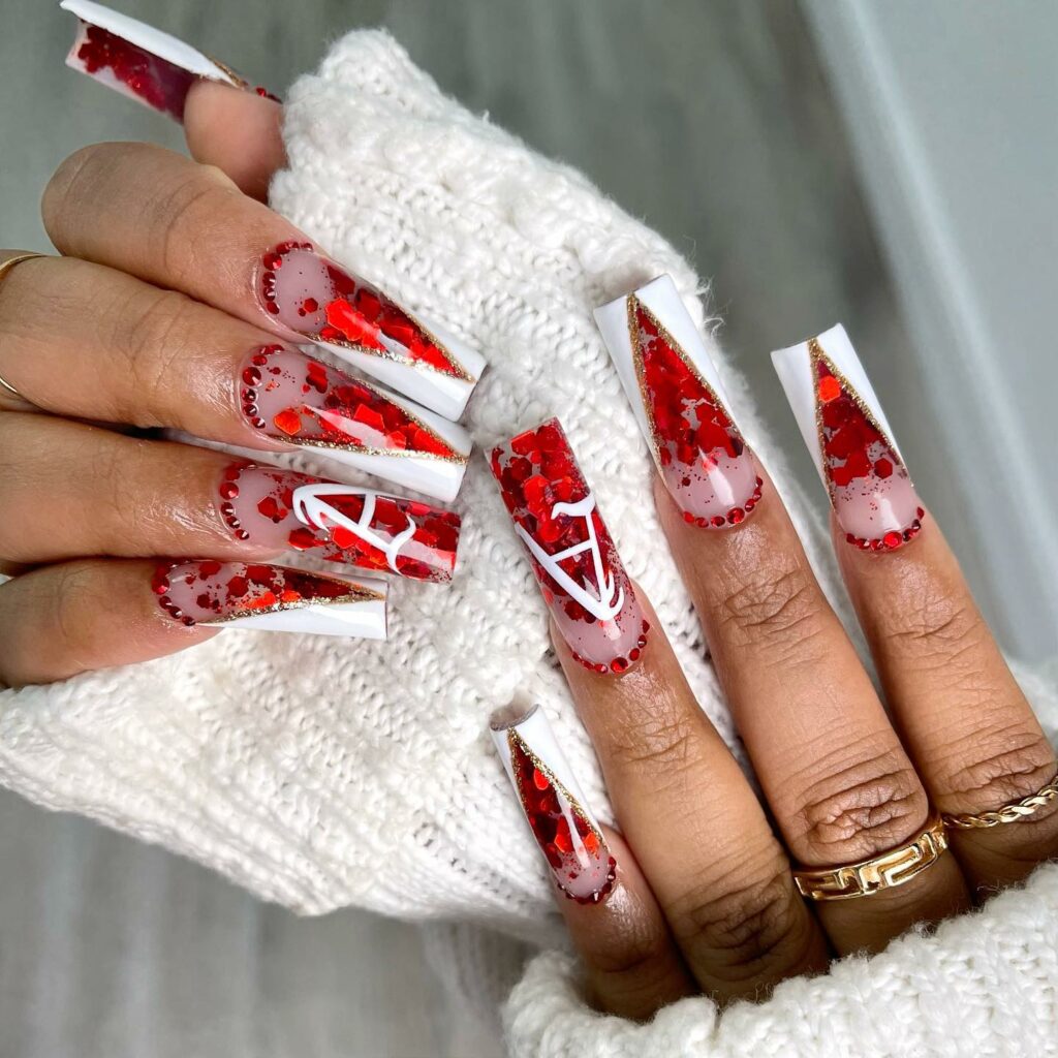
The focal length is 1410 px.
From the lens, the white french tip nail located at <679, 404> is about 16.9 cm away.
Given the surface at <673, 88> and the gold ring located at <876, 868>, the farther one from the lens is the surface at <673, 88>.
Of the surface at <210, 10> and the long coffin nail located at <569, 548>, the one in front from the camera's view is the long coffin nail located at <569, 548>.
As the crow flies, the gold ring located at <876, 868> to the long coffin nail located at <569, 548> is 5.5 cm.
The vector from the white french tip nail located at <679, 404> to the surface at <210, 10> has a length of 11.5 cm.
Measured from the camera, the surface at <1016, 155> is 19.0 cm away.
Looking through the camera, the surface at <945, 241> is about 20.4 cm away.
The 3D distance between the surface at <945, 241> and the surface at <1016, 155> comes to 1.7 cm.
